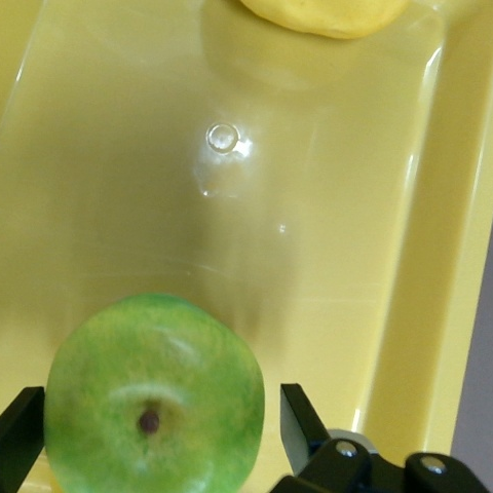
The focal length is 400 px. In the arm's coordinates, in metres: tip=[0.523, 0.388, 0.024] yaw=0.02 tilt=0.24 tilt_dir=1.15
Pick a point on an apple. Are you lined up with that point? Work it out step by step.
Apple: pixel (156, 387)
Going straight down, the gripper lands at: (163, 392)
Gap right in the image ≈ -0.004 m
Gap up in the image ≈ 0.013 m
Image right, in the arm's axes = (cos(yaw), sin(yaw)) = (cos(0.02), sin(0.02)) = (1.000, 0.020)
Image up, in the arm's axes = (-sin(yaw), cos(yaw)) = (-0.020, 1.000)
Move = gap right × image right + gap up × image up = -0.004 × (1.000, 0.020) + 0.013 × (-0.020, 1.000) = (-0.004, 0.013) m
Goal = tip + move = (0.523, 0.388) + (-0.004, 0.013) = (0.519, 0.401) m
Distance to move = √((-0.004)² + 0.013²) = 0.014 m
Lined up (within 0.02 m)? 0.014 < 0.02, so yes
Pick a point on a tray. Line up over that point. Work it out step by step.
Tray: pixel (95, 153)
Going straight down, the gripper lands at: (163, 392)
Gap right in the image ≈ -0.031 m
Gap up in the image ≈ 0.110 m
Image right, in the arm's axes = (cos(yaw), sin(yaw)) = (cos(0.02), sin(0.02)) = (1.000, 0.020)
Image up, in the arm's axes = (-sin(yaw), cos(yaw)) = (-0.020, 1.000)
Move = gap right × image right + gap up × image up = -0.031 × (1.000, 0.020) + 0.110 × (-0.020, 1.000) = (-0.033, 0.109) m
Goal = tip + move = (0.523, 0.388) + (-0.033, 0.109) = (0.490, 0.497) m
Distance to move = √((-0.033)² + 0.109²) = 0.114 m
Already lined up (within 0.02 m)? 0.114 ≥ 0.02, so no
